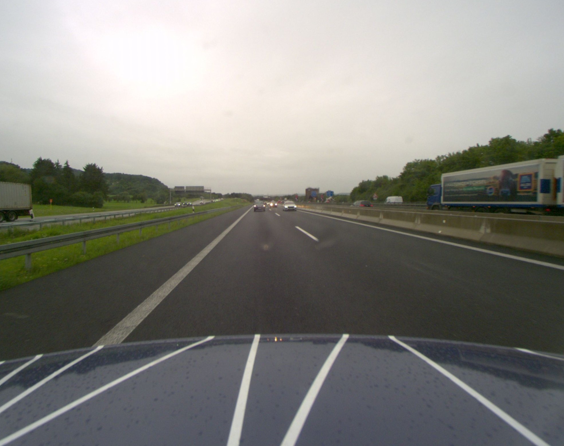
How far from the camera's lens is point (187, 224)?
18306 mm

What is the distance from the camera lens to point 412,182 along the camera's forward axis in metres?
82.2

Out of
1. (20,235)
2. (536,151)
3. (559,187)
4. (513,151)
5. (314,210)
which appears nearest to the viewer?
(20,235)

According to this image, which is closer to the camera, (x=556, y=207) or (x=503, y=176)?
(x=556, y=207)

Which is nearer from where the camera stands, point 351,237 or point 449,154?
point 351,237

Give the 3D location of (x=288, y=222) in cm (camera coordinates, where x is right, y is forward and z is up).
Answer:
(37, 1928, 5)

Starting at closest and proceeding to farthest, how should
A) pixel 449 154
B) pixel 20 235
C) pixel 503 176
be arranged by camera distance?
pixel 20 235 < pixel 503 176 < pixel 449 154

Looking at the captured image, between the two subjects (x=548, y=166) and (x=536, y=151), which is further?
(x=536, y=151)

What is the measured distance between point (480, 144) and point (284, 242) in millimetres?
79372

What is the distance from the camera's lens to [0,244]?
9241mm

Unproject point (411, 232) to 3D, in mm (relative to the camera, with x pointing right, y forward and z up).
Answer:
(5808, 12663, -398)

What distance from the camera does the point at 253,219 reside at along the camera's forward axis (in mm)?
22930

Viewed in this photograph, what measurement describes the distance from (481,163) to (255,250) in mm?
66076

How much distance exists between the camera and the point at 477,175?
795 inches

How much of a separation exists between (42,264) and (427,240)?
40.6 feet

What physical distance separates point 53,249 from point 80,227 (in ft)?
35.2

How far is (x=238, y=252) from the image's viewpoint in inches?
345

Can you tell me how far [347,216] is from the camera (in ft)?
70.4

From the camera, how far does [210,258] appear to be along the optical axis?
7769 millimetres

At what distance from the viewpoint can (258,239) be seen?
11455 millimetres

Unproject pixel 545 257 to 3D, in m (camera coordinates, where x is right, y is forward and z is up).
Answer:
(6.32, 7.07, -0.79)

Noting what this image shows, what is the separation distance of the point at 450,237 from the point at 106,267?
37.5 feet

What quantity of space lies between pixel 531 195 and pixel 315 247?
15.2 metres
